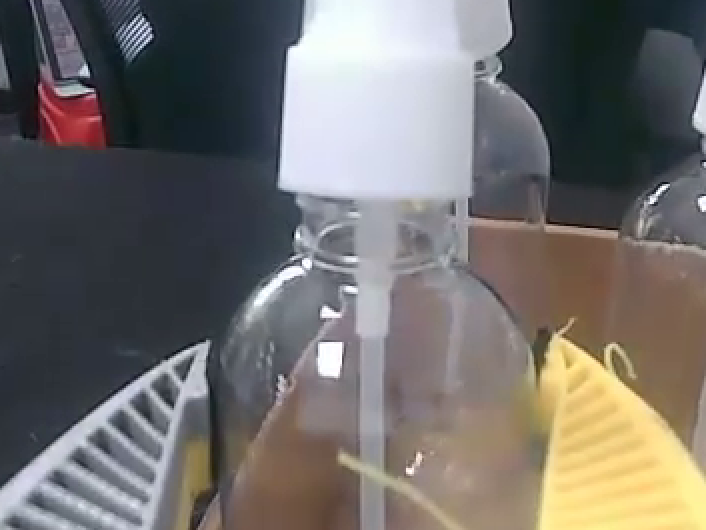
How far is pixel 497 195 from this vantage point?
6.76 inches

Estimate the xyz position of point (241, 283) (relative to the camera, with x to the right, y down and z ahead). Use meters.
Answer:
(-0.037, 0.006, 0.297)

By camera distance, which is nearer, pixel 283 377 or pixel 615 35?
pixel 283 377

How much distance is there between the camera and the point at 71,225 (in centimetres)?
32.7

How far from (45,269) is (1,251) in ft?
0.071

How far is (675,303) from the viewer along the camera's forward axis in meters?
0.146

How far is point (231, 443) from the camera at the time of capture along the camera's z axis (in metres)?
0.116

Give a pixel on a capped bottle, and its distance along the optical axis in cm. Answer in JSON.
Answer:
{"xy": [329, 417], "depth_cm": 11.1}

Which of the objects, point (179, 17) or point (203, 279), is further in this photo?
point (179, 17)

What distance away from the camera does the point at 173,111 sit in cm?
64.0

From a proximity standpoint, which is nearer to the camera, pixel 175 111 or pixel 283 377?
pixel 283 377

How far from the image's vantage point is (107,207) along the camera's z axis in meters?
0.338

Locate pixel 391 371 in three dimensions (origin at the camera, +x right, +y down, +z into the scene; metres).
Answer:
(0.005, 0.013, 0.111)

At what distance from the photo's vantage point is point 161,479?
99 mm

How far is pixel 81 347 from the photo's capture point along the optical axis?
26.8 cm

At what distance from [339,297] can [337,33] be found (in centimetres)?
3.2
